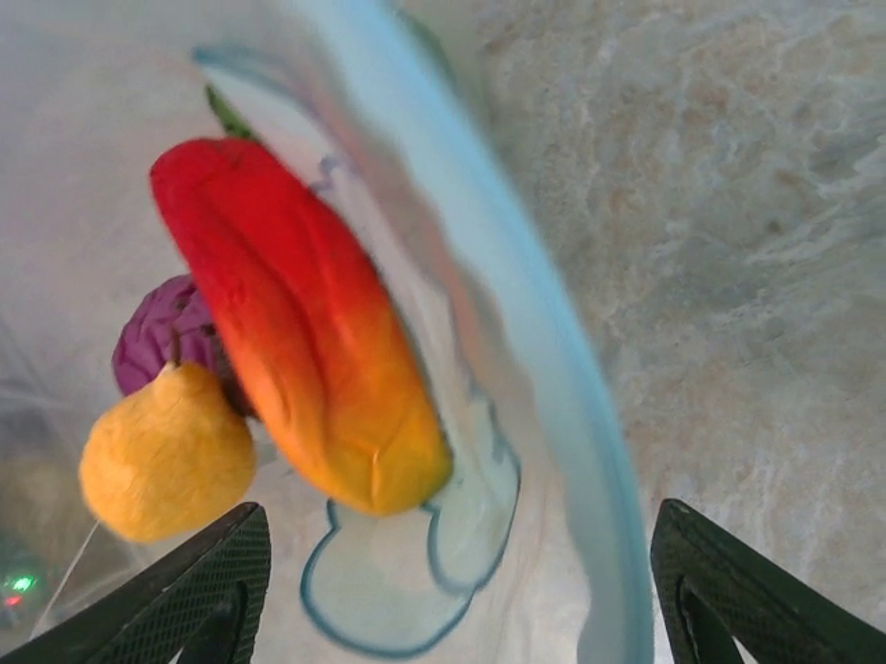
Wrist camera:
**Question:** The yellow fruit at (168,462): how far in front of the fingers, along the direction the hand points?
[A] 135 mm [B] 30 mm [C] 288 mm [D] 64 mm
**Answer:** D

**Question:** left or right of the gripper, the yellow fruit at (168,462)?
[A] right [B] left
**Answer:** B

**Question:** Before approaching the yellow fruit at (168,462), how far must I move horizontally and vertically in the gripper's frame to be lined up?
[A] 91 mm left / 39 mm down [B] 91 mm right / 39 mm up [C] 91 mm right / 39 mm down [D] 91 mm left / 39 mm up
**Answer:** A

